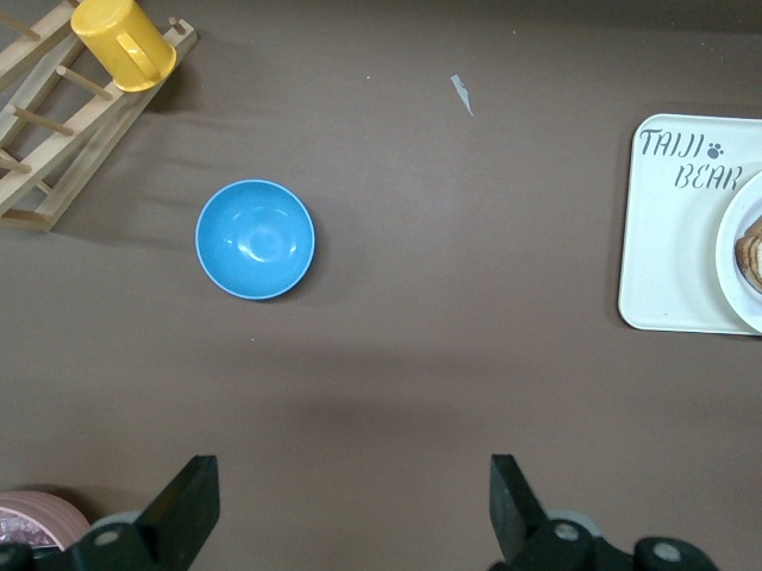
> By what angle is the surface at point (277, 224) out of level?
approx. 11°
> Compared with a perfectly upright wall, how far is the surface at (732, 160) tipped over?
approx. 89°
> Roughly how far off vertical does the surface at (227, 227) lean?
approx. 57°
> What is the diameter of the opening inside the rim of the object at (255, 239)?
approx. 12 cm
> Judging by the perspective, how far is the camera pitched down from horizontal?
approx. 87°
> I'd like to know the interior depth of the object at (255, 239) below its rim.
approx. 3 cm
